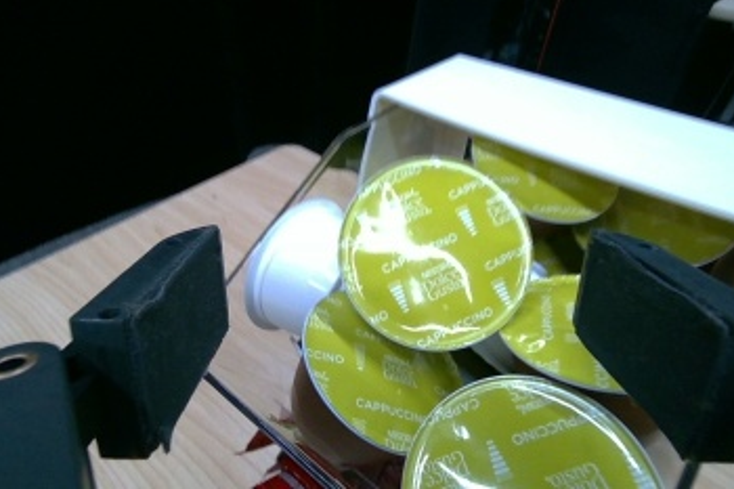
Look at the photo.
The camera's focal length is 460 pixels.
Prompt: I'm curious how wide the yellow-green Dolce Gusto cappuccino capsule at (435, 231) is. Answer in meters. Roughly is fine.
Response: 0.05

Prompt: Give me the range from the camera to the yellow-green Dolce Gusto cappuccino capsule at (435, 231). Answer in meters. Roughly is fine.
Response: 0.12

